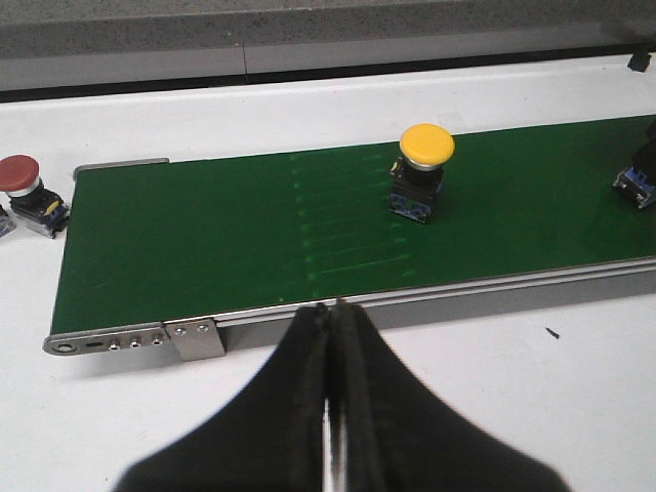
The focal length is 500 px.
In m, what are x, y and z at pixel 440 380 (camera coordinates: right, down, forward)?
(0.089, 0.125, 0.402)

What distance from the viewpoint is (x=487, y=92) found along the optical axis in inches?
23.63

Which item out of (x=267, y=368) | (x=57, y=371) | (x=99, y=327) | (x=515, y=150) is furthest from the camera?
(x=515, y=150)

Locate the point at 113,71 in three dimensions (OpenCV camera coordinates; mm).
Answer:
(-239, -169, 562)

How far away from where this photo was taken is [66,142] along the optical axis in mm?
533

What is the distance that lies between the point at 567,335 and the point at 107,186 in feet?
1.324

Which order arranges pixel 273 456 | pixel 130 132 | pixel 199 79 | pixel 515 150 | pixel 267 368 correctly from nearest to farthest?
pixel 273 456
pixel 267 368
pixel 515 150
pixel 130 132
pixel 199 79

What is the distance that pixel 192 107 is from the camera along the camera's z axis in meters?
0.570

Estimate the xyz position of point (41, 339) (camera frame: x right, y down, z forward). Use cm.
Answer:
(-23.3, 9.4, 41.1)

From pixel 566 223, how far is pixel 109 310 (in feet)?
1.158

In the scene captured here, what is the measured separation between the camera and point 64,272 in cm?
36.9

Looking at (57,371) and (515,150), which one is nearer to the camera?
(57,371)

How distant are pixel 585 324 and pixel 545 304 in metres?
0.035

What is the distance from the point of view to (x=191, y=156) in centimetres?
52.9

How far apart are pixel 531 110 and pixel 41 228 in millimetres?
527

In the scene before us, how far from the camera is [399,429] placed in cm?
6.9

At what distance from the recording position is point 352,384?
0.084m

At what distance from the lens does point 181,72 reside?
1.893 ft

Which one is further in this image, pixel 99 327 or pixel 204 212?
pixel 204 212

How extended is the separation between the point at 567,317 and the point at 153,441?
1.147 feet

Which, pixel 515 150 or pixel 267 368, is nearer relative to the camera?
pixel 267 368

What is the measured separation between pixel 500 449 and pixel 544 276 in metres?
0.348

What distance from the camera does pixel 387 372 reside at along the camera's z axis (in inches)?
3.39
